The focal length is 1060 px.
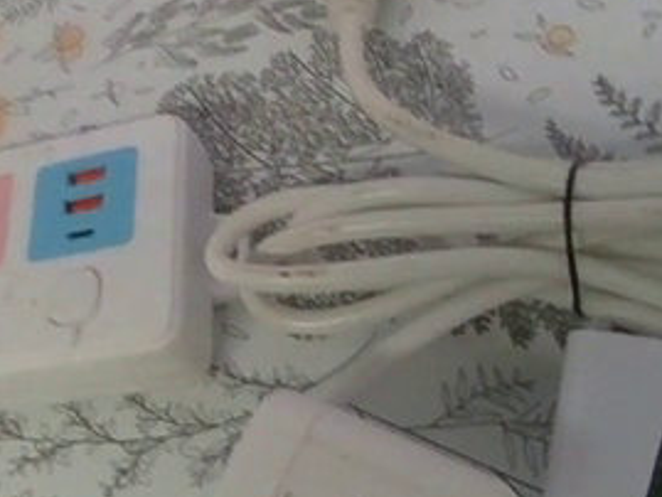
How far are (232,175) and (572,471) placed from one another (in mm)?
141

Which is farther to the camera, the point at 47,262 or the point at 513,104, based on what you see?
the point at 513,104

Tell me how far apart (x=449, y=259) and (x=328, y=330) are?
0.153 feet

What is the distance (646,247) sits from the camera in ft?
0.867

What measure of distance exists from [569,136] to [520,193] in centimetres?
5.1

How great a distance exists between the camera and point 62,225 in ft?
0.996

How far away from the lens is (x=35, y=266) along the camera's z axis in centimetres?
29.8

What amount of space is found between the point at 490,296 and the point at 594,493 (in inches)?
2.05

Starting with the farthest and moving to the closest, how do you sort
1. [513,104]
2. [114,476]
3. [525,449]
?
1. [513,104]
2. [114,476]
3. [525,449]

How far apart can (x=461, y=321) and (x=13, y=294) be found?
0.125m

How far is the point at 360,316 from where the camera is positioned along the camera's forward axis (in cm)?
29.3

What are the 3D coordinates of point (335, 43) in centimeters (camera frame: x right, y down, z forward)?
(0.1, -6.8, 34.8)

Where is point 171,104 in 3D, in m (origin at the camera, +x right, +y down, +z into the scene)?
(-0.055, -0.049, 0.353)

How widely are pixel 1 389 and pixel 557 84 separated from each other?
183 millimetres

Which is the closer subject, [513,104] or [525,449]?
[525,449]

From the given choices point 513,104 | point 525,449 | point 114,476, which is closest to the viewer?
point 525,449

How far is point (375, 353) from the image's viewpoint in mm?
273

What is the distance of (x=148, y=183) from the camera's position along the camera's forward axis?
0.992 feet

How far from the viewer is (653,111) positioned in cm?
30.8

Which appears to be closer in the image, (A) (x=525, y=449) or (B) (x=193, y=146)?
(A) (x=525, y=449)

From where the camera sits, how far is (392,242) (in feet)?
0.972

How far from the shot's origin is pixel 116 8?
15.06 inches

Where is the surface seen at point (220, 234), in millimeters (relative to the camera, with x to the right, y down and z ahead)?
(-30, -4, 284)
